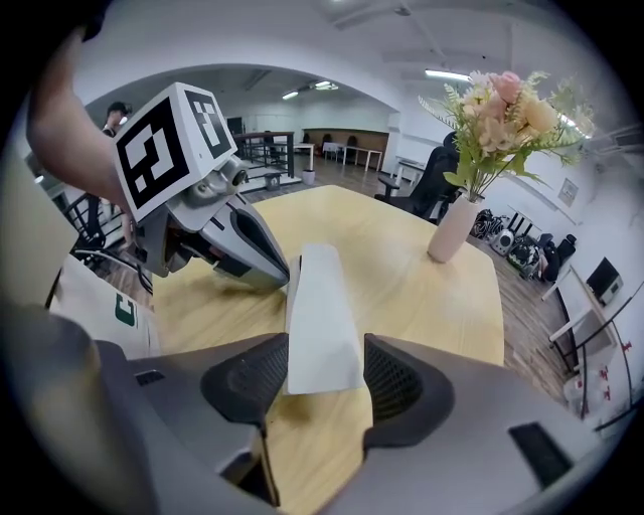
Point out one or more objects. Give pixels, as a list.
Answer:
- glasses case (319, 314)

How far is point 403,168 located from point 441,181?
1285 mm

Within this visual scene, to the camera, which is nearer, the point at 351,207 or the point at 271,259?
the point at 271,259

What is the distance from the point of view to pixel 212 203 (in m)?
0.110

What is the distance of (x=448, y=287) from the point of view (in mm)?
221

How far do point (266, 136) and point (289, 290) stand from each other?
3.416 m

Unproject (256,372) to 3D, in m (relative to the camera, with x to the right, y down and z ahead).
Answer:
(-0.035, 0.057, 0.064)

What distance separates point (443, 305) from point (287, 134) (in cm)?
332.9

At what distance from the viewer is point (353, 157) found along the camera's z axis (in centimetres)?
494.9

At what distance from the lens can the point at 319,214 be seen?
368 mm

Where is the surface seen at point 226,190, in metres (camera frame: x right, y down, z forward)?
(-0.090, -0.063, 0.118)

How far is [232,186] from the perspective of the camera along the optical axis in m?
0.123

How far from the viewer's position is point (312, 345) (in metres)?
0.113

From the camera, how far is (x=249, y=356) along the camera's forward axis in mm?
64

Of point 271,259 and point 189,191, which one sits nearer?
point 189,191

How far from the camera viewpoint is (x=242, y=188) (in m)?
2.527

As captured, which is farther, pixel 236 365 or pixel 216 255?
pixel 216 255

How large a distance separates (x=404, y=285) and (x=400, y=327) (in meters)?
0.073
